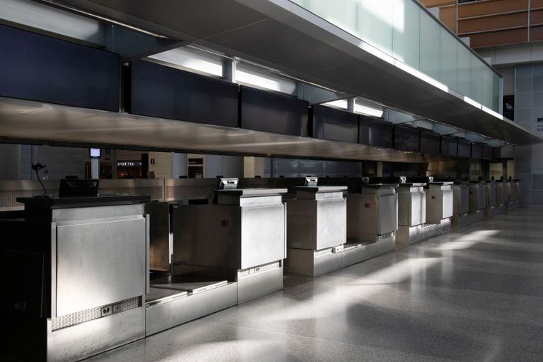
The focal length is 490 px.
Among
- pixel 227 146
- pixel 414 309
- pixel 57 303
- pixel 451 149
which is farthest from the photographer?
pixel 451 149

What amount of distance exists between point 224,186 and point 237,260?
1.01 meters

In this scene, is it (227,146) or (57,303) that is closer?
(57,303)

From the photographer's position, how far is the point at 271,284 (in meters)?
6.78

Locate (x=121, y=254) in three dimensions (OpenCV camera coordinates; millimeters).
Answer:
(-1410, 696, 4558)

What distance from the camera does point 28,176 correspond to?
49.4 ft

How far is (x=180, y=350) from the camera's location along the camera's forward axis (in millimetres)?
4375

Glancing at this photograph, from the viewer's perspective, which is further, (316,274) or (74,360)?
(316,274)

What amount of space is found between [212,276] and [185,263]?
0.47m

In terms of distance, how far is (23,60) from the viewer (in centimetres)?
435

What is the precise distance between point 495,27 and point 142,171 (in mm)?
19702

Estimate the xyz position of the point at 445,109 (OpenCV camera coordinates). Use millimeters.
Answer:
(4244, -1729, 11861)

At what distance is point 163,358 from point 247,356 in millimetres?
724

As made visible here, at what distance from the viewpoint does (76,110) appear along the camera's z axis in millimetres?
4882

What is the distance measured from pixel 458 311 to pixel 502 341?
3.69 feet

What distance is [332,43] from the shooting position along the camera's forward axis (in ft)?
18.4

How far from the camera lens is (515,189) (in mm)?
25596

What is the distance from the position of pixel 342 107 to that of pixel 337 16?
3999 millimetres

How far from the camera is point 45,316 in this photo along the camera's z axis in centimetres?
392

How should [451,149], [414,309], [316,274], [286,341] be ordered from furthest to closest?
1. [451,149]
2. [316,274]
3. [414,309]
4. [286,341]

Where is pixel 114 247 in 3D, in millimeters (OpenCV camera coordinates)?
(-1455, 620, 4492)

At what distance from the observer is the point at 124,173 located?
25.8 meters
